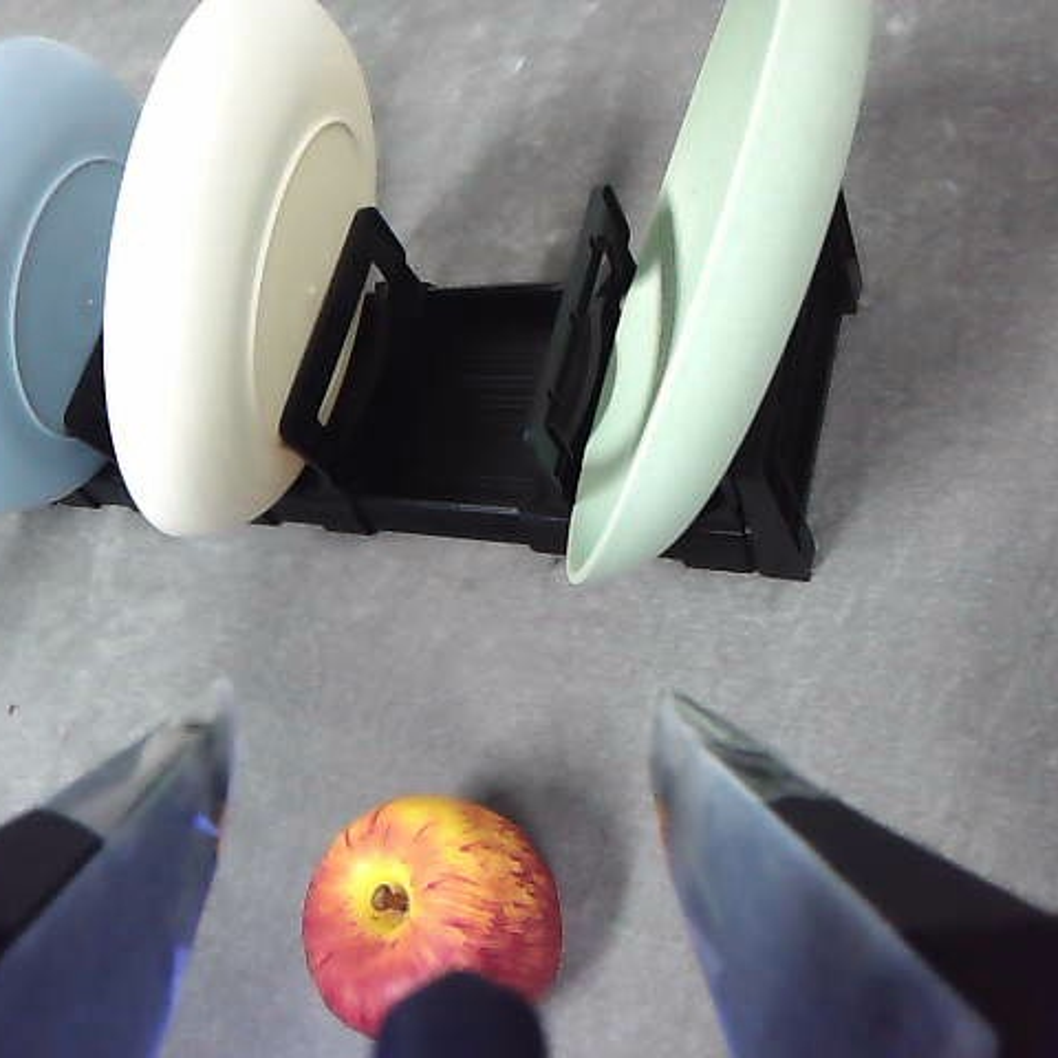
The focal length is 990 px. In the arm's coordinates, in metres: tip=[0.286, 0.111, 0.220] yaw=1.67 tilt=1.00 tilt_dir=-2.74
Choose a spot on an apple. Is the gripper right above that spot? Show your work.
Apple: pixel (433, 911)
Going straight down, the gripper lands at: (731, 959)
Error right in the picture ~ -0.068 m
Error up in the picture ~ 0.006 m
Picture right, in the arm's axes = (cos(yaw), sin(yaw)) = (cos(1.67), sin(1.67)) = (-0.099, 0.995)
Picture up, in the arm's axes = (-sin(yaw), cos(yaw)) = (-0.995, -0.099)
Move = error right * picture right + error up * picture up = -0.068 * (-0.099, 0.995) + 0.006 * (-0.995, -0.099) = (0.001, -0.068) m
Goal = tip + move = (0.286, 0.111) + (0.001, -0.068) = (0.287, 0.043) m
Distance to move = sqrt(0.001**2 + (-0.068)**2) = 0.068 m
Lined up (within 0.02 m)? 0.068 >= 0.02, so no
